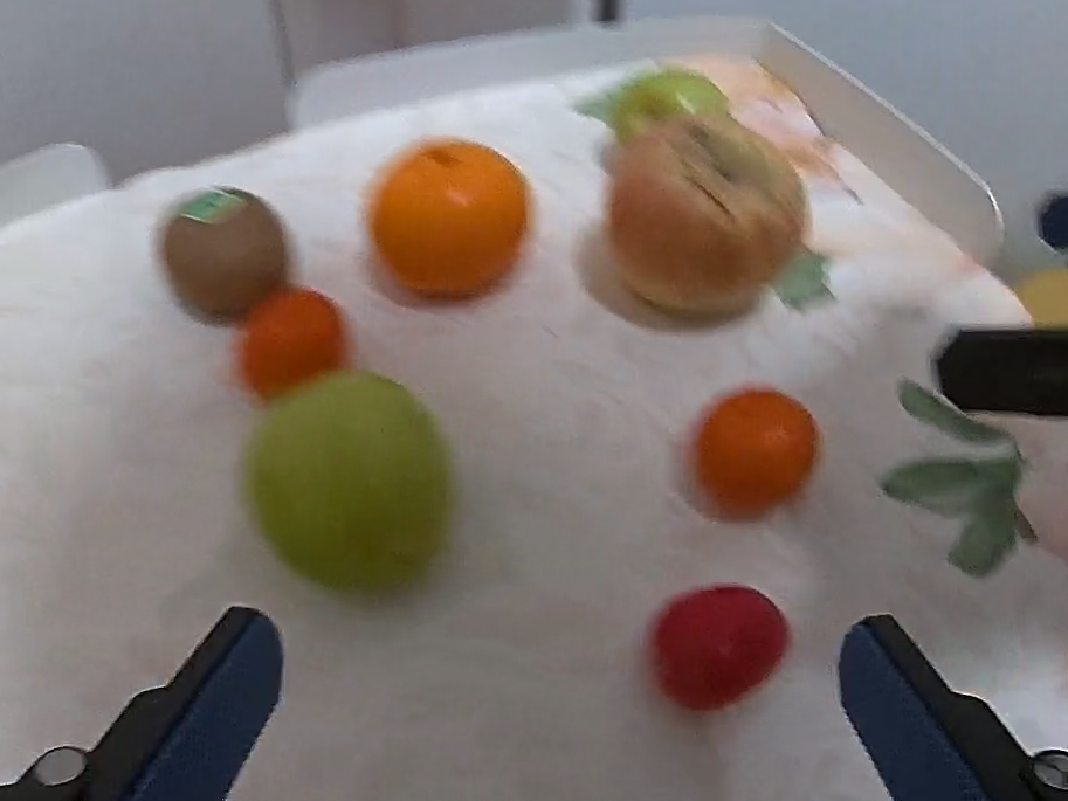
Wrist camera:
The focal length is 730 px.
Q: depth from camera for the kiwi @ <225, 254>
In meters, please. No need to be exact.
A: 0.23 meters
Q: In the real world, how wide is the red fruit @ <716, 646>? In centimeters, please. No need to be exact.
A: 3 centimeters
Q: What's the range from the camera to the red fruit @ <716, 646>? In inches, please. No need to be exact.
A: 6 inches
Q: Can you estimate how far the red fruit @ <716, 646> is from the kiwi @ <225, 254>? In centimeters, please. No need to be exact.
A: 20 centimeters
